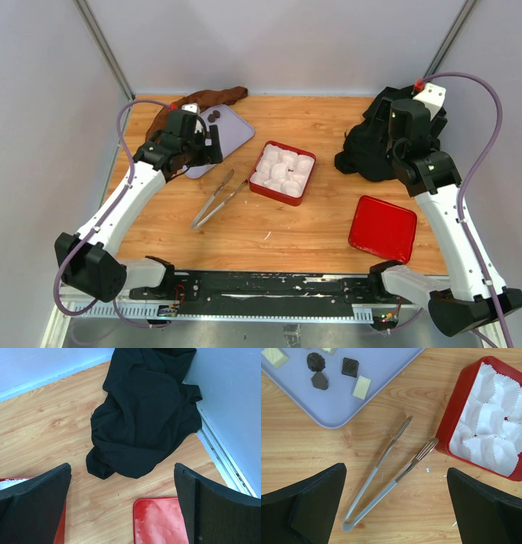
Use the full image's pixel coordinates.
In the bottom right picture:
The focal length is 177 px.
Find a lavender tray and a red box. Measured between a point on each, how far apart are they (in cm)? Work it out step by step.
Lavender tray: at (343, 405), depth ~ 31.2 cm
Red box: at (454, 411), depth ~ 31.7 cm
Offset across the image ~ 19.9 cm
Depth offset = 31.7 - 31.2 = 0.5 cm
Straight-line distance = sqrt(offset across the image**2 + depth offset**2) = sqrt(19.9**2 + 0.5**2) = 19.9 cm
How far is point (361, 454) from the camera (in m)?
0.33
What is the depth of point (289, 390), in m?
0.29
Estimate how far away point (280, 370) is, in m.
0.29
